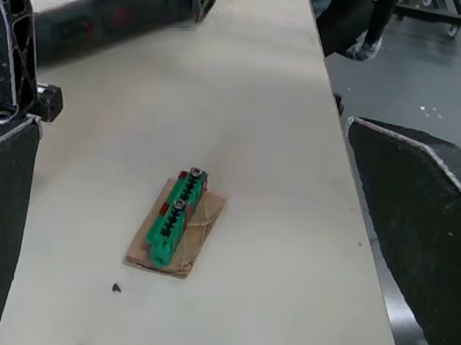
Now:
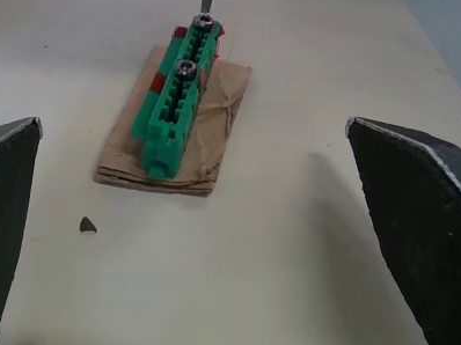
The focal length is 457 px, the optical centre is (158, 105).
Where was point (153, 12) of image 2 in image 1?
[172, 153]
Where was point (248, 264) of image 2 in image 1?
[199, 320]
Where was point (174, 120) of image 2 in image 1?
[167, 235]
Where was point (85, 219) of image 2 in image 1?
[115, 284]
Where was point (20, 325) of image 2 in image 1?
[78, 336]
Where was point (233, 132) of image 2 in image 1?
[206, 241]
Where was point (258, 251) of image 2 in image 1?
[206, 314]
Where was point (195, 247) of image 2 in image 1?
[172, 307]
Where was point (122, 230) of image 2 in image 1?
[134, 293]
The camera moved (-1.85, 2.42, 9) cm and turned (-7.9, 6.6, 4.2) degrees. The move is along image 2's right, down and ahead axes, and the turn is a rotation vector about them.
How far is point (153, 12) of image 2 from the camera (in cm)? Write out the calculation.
Match in image 1: (172, 153)
Lens distortion: small
Without the rotation = (172, 153) rotated by (7.9, -6.6, -4.2) degrees = (120, 91)
Parallax in y = 91 − 12 = 79 px
Pixels from centre = 91 − 105 = -14 px
Depth = (focal length × move down − pixels from centre × move ahead) / parallax = (457 × 2.42 − (-14) × 9) / 79 = (1105.94 − (-126)) / 79 = 1231.94 / 79 = 15.6 cm
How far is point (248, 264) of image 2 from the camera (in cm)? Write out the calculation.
Match in image 1: (199, 320)
Lens distortion: small
Without the rotation = (199, 320) rotated by (7.9, -6.6, -4.2) degrees = (158, 245)
Parallax in x = 158 − 248 = -90 px
Pixels from centre = 158 − 158 = 0 px
Depth = (focal length × move right − pixels from centre × move ahead) / parallax = (457 × (-1.85) − 0 × 9) / (-90) = (-845.45 − 0) / (-90) = -845.45 / (-90) = 9.4 cm
